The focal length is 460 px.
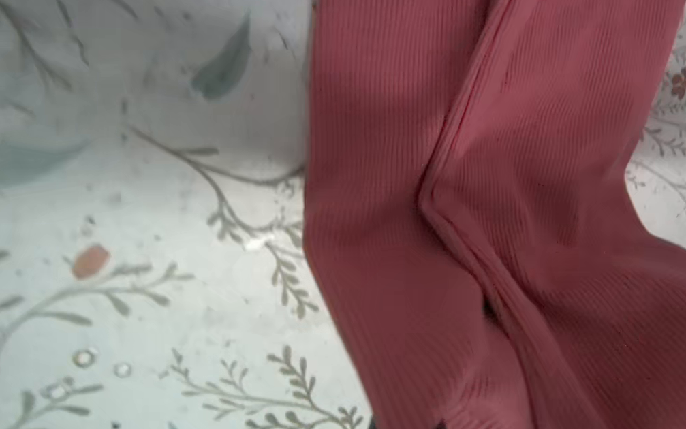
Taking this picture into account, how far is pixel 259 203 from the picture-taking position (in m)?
0.16

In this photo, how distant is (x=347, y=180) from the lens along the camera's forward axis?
150mm

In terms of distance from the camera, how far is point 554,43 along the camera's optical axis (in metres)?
0.15

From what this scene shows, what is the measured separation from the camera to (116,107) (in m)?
0.14

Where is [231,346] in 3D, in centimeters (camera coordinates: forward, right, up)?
(17.4, -3.7, -4.2)

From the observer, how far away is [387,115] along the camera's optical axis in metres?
0.15

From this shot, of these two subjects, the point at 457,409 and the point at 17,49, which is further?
the point at 17,49

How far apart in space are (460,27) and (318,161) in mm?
63

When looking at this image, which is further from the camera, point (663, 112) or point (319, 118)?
point (663, 112)

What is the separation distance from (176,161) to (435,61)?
0.281ft

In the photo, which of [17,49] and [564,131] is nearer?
[17,49]

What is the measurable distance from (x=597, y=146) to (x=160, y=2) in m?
0.16

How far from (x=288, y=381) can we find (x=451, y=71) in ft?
0.41

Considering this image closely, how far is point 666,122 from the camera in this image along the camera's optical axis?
198 mm

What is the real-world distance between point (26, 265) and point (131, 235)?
0.087ft

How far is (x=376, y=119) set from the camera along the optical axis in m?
0.15

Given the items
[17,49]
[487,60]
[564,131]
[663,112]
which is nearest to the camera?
[17,49]

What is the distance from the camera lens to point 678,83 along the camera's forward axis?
0.628 ft

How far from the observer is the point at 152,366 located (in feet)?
0.55

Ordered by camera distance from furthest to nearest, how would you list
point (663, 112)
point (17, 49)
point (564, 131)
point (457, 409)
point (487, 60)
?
1. point (663, 112)
2. point (564, 131)
3. point (487, 60)
4. point (17, 49)
5. point (457, 409)

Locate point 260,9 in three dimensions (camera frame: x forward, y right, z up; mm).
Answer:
(135, -24, 57)

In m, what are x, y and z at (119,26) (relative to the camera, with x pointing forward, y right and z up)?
(0.129, -0.058, 0.047)

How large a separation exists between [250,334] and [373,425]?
91 millimetres
